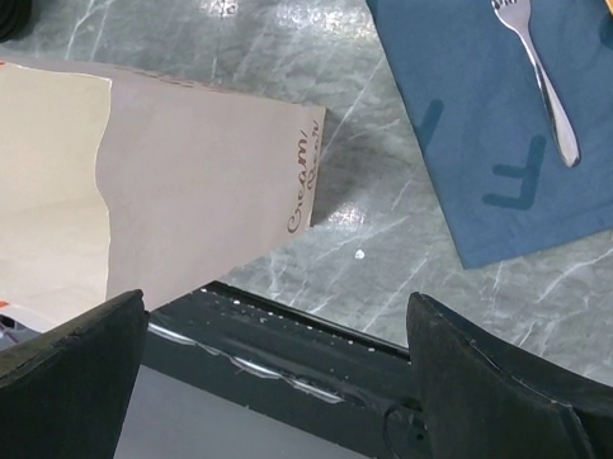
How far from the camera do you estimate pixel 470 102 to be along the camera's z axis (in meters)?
0.386

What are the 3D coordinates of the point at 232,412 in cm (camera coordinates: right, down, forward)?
(-8.0, 19.9, 53.2)

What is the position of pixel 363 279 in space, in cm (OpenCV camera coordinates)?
(5.2, 4.6, 45.5)

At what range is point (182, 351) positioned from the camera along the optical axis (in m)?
0.538

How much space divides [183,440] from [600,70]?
54.1 cm

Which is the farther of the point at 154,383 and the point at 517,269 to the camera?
the point at 154,383

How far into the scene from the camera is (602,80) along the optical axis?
0.359 m

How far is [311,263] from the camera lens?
18.47 inches

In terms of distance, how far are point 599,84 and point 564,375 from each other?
342 millimetres

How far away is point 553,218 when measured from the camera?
15.25 inches

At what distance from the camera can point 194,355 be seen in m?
0.533

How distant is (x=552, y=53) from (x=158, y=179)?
299 millimetres

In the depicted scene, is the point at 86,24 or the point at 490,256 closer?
the point at 490,256

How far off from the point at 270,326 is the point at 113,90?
0.345 m

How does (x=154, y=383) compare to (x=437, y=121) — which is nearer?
(x=437, y=121)

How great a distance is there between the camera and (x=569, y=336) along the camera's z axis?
0.406 meters

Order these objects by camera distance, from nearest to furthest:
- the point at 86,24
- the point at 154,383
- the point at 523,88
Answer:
1. the point at 523,88
2. the point at 86,24
3. the point at 154,383

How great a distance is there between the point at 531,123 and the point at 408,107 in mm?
92

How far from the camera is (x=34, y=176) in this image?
396mm

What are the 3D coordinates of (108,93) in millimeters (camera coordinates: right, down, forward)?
(-75, -52, 187)

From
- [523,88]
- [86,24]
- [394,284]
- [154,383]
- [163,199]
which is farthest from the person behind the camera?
[154,383]

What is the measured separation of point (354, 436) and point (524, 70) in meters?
0.360

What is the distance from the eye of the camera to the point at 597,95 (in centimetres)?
36.2
